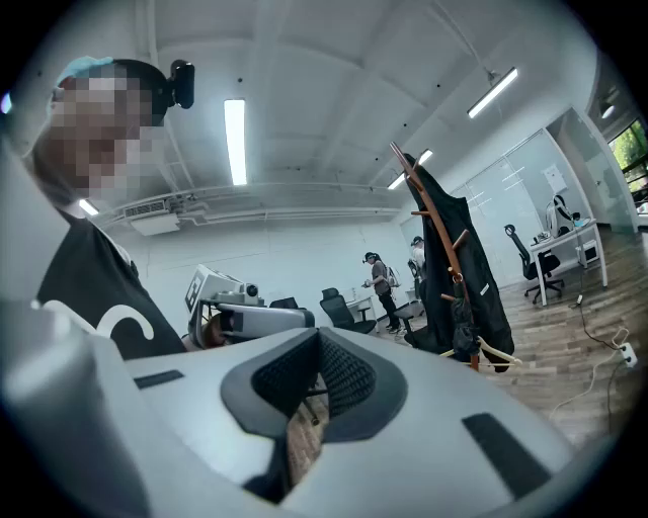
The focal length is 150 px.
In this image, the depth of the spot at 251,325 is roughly 0.4 ft.
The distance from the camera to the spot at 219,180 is 8.3 ft.
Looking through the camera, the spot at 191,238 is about 8.2 ft away.
